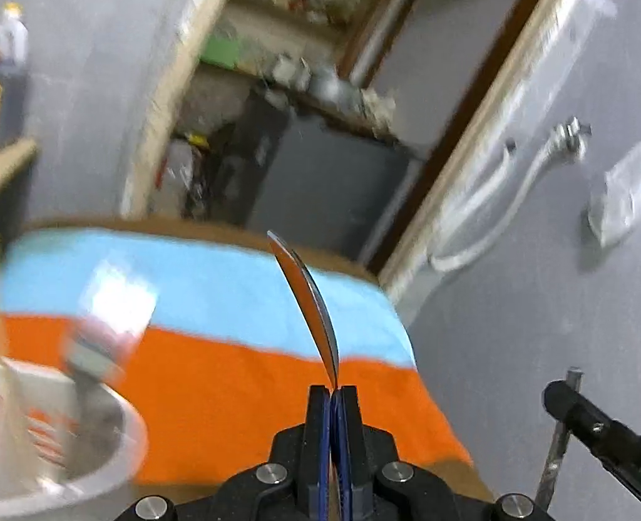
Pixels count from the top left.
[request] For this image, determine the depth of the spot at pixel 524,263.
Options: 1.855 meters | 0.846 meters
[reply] 0.846 meters
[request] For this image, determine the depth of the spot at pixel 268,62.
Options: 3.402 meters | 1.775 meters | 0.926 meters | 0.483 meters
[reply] 1.775 meters
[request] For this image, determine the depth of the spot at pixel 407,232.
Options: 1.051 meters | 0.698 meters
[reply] 1.051 meters
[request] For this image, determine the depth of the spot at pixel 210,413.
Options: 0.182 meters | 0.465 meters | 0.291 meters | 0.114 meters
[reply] 0.291 meters
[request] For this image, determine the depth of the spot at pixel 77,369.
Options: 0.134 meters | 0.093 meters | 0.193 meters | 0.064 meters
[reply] 0.134 meters
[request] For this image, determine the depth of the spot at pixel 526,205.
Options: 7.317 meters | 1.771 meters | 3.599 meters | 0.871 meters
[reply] 0.871 meters
